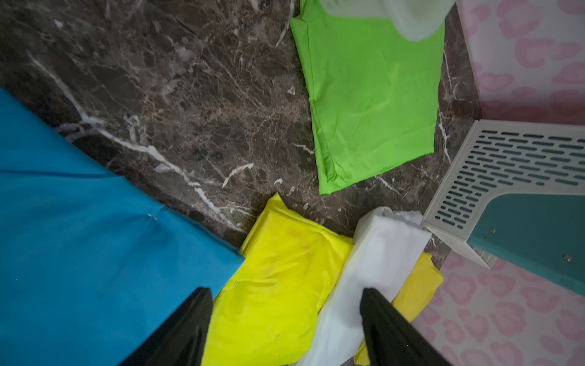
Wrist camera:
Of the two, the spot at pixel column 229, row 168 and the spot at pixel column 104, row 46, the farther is the spot at pixel column 229, row 168.
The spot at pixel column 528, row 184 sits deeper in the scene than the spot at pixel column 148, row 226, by 19.5cm.
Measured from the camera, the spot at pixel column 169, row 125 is 18.8cm away.
